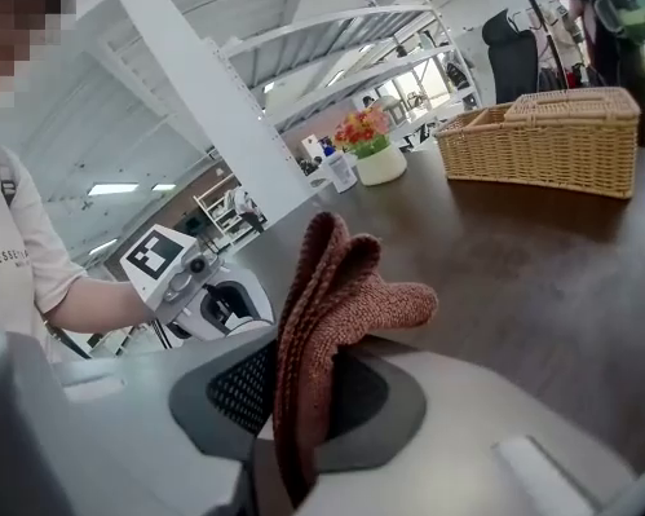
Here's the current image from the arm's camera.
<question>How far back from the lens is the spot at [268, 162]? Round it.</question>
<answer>76 cm</answer>
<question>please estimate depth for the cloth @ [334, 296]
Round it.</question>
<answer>8 cm</answer>
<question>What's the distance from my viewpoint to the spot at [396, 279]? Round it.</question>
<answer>24 cm</answer>
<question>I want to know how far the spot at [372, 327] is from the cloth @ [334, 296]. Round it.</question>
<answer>2 cm</answer>
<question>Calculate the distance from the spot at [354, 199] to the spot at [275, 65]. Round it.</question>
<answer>136 cm</answer>
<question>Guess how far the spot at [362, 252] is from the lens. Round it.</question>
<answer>8 cm</answer>
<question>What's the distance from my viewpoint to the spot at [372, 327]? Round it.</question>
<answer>8 cm</answer>
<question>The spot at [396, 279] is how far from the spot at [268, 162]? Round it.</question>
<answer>76 cm</answer>
